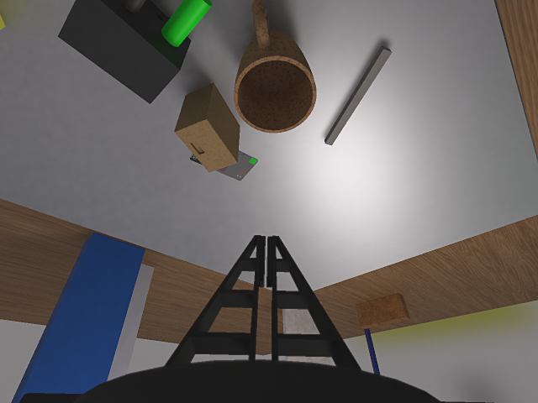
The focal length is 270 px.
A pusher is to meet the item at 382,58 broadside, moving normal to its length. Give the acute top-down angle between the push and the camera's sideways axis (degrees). 19
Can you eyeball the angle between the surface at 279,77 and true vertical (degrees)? 90
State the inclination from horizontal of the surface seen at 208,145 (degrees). 0
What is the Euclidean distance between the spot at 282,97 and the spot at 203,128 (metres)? 0.096
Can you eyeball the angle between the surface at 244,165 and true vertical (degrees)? 90
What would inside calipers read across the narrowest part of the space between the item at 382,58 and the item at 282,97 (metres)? 0.069
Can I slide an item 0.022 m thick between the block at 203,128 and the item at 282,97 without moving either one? yes
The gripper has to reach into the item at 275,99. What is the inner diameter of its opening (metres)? 0.068
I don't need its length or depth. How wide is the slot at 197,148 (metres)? 0.007
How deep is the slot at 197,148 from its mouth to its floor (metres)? 0.003
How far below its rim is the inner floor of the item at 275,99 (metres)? 0.064
